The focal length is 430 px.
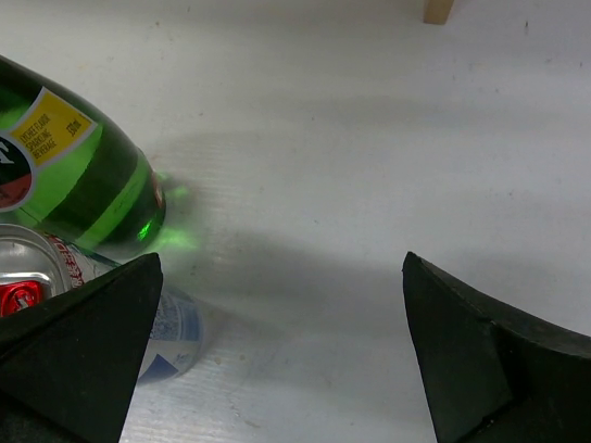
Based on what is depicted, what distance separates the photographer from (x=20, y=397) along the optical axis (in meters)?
0.08

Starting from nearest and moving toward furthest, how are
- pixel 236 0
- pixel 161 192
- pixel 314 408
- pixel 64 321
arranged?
pixel 64 321, pixel 314 408, pixel 161 192, pixel 236 0

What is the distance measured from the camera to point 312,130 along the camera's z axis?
27.2 cm

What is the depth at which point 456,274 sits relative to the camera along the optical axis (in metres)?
0.24

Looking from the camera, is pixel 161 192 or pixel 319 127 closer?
pixel 161 192

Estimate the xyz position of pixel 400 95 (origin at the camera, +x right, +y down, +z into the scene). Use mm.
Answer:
(68, -82, 276)

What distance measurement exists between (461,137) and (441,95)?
3.2cm

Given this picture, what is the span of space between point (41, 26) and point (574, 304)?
0.40 meters

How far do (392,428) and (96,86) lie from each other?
0.28m

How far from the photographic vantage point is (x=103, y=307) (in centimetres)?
10.7

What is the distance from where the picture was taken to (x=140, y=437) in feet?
0.74

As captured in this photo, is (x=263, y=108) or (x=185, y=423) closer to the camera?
(x=185, y=423)

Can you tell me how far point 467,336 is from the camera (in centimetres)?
9.3

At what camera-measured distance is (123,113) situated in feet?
0.93

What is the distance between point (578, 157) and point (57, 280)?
0.28 metres

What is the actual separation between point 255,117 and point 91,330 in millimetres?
200

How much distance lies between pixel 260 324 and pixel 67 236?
109mm

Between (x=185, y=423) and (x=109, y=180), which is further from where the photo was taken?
(x=185, y=423)

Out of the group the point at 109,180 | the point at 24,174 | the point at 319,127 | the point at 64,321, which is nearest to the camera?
the point at 64,321

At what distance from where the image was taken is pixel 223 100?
28.2cm

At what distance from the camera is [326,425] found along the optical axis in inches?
8.75

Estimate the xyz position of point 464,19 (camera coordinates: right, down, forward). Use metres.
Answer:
(0.116, -0.139, 0.290)

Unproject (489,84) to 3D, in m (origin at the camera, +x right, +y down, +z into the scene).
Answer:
(0.126, -0.089, 0.274)
